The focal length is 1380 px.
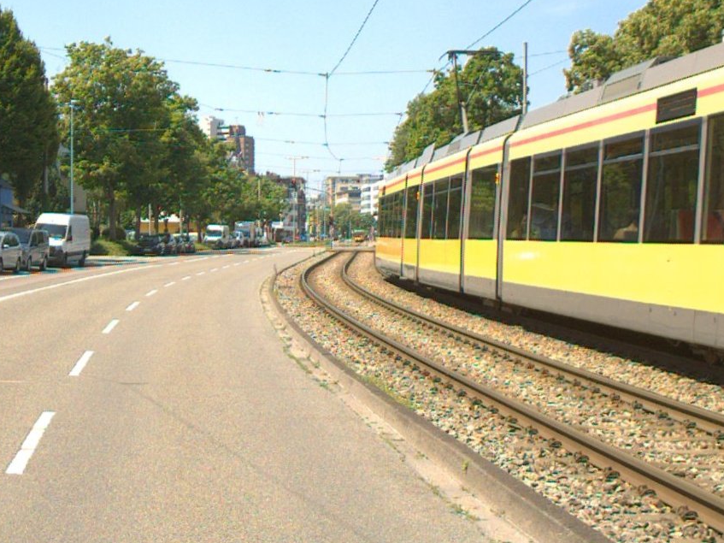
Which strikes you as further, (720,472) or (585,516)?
(720,472)

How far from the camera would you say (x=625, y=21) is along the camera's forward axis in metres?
63.7

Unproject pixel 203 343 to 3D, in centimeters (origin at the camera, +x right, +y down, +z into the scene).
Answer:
(-218, 95, 1899)

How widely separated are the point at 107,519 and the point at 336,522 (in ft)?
4.12

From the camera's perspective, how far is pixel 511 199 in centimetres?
2330

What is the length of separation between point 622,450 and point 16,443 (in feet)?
13.8

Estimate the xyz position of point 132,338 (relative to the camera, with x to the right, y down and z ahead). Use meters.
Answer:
(-3.27, 0.91, 19.52)

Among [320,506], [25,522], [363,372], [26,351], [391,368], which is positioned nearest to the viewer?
[25,522]

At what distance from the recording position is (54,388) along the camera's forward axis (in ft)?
43.3

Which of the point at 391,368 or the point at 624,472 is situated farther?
the point at 391,368

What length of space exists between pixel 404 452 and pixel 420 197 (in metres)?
23.3

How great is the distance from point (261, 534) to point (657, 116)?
10342mm

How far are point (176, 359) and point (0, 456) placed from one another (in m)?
7.36

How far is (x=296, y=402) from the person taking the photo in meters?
12.9

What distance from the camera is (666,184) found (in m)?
16.0

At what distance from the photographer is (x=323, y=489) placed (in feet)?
28.2

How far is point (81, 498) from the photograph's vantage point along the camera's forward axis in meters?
8.03

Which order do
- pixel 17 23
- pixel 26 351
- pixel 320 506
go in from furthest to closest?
pixel 17 23 > pixel 26 351 > pixel 320 506

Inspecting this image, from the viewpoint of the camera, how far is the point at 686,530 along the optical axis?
7597mm

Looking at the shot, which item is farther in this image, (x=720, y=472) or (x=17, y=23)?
(x=17, y=23)

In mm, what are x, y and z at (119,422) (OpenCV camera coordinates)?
(-1964, 1176, 11103)

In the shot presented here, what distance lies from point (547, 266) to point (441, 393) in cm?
776

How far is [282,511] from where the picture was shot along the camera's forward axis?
308 inches
